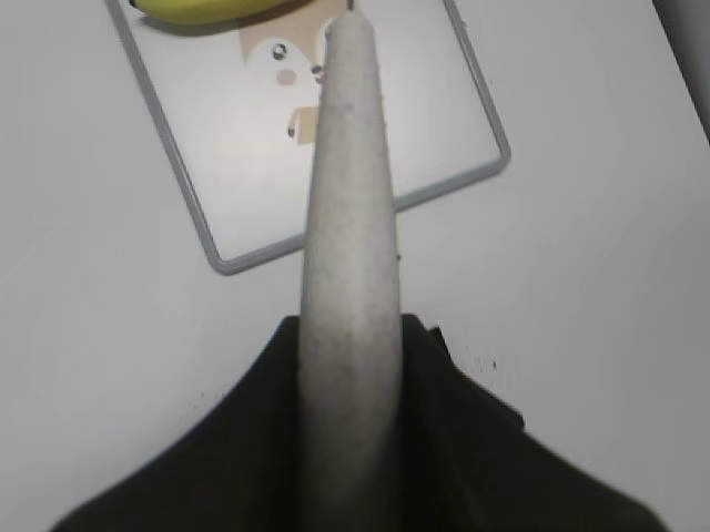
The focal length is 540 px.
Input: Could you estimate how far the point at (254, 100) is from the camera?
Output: 14.7 inches.
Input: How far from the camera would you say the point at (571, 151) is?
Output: 15.6 inches.
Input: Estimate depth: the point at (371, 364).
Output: 3.5 inches.
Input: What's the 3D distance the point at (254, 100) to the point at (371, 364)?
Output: 12.5 inches.
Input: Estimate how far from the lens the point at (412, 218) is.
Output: 15.3 inches.
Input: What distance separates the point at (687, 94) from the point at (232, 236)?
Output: 13.6 inches.
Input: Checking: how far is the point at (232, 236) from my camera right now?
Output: 14.6 inches.
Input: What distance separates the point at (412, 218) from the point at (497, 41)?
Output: 5.6 inches.
